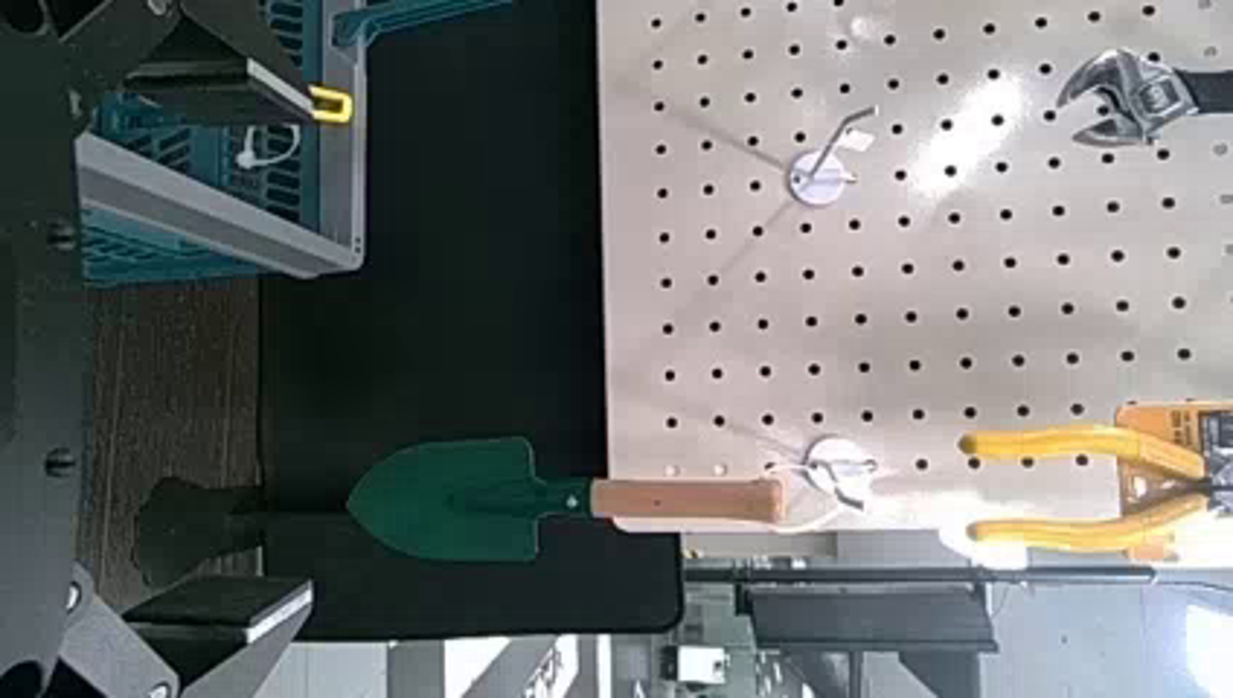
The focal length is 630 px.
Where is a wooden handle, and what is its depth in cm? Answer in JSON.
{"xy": [641, 501], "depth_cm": 29.3}
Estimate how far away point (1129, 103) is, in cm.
28.0
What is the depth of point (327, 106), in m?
0.309
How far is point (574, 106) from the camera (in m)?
0.433
